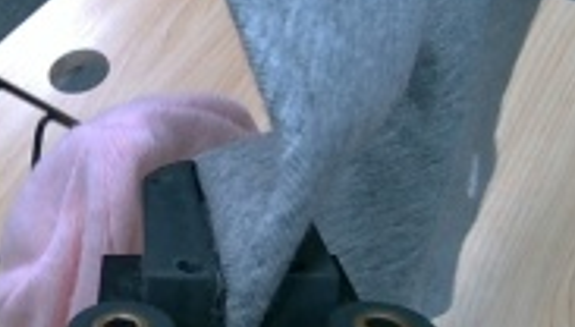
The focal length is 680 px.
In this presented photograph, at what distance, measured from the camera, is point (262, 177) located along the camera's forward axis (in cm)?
9.0

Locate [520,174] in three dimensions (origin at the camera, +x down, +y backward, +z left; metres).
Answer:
(0.007, -0.474, -0.143)

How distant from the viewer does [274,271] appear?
0.277 feet

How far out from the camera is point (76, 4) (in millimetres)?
577

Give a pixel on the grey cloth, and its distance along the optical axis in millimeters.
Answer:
(372,39), 97 millimeters

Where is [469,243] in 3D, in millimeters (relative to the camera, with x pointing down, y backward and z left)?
(48, -438, -105)

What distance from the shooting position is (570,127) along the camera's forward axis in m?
0.50

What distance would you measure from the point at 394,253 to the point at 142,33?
1.416 feet

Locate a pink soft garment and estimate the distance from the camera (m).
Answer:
(80,227), 0.231 m

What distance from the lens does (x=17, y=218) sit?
0.802 feet

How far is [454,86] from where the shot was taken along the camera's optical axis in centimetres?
14.9

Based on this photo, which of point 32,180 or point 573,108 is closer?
point 32,180

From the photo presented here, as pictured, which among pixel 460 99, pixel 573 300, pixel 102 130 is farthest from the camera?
pixel 573 300

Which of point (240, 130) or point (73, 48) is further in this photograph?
point (73, 48)

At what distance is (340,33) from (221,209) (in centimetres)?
2.8

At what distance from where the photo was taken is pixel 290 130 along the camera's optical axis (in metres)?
0.09

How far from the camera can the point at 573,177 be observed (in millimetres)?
473

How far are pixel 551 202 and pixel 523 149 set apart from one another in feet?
0.14

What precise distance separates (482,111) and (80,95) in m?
0.40
